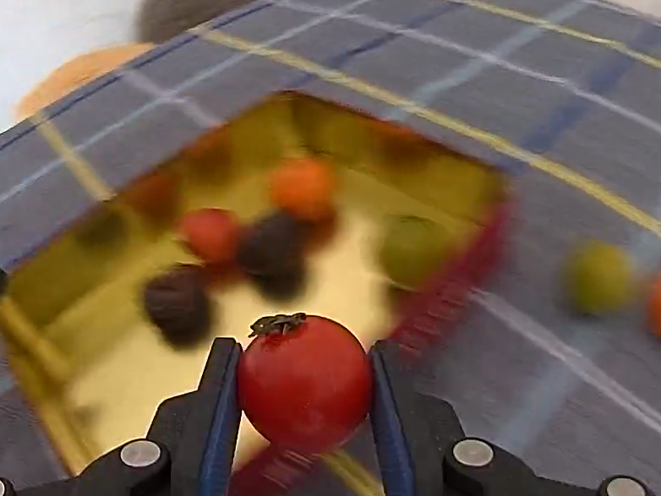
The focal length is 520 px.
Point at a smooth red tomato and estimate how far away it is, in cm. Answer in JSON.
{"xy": [303, 378], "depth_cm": 10.0}
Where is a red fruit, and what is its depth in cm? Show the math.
Position in the image: (210, 233)
Edges: (202, 261), (215, 208)
Span in pixels = √((215 − 202)² + (261 − 208)²) = 55 px
Real span ≈ 3.1 cm
Distance = focal length × real span ÷ span in pixels = 520 × 3.1 ÷ 55 = 29.3 cm
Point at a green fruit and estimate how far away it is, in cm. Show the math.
Position in the image: (416, 245)
Edges: (396, 285), (429, 220)
Span in pixels = √((429 − 396)² + (285 − 220)²) = 73 px
Real span ≈ 3.5 cm
Distance = focal length × real span ÷ span in pixels = 520 × 3.5 ÷ 73 = 24.9 cm
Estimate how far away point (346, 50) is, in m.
0.476
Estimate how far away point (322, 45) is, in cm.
49.6
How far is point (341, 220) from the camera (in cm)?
30.7
